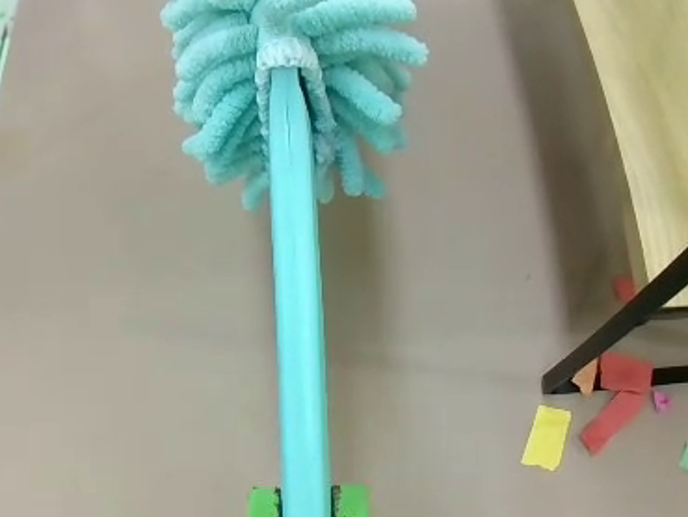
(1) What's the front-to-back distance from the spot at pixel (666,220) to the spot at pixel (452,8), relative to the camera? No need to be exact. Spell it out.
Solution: two hundred forty-five millimetres
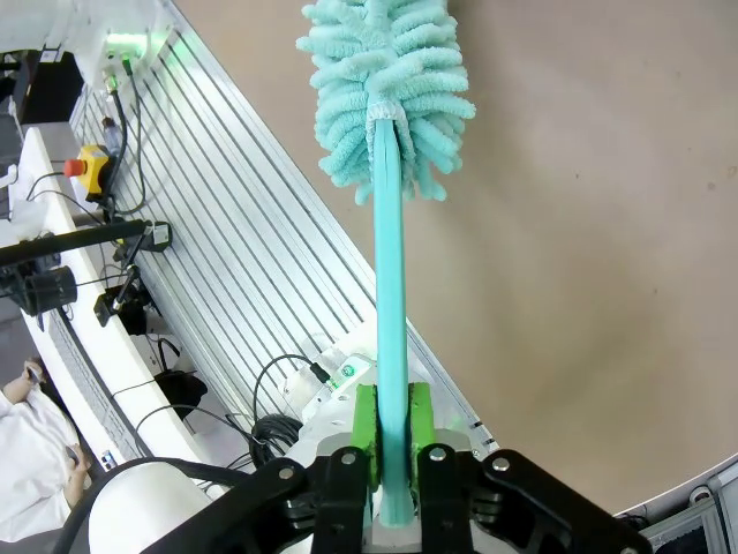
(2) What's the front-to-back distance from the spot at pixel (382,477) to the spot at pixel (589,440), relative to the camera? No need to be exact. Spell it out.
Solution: one hundred seventy-seven millimetres
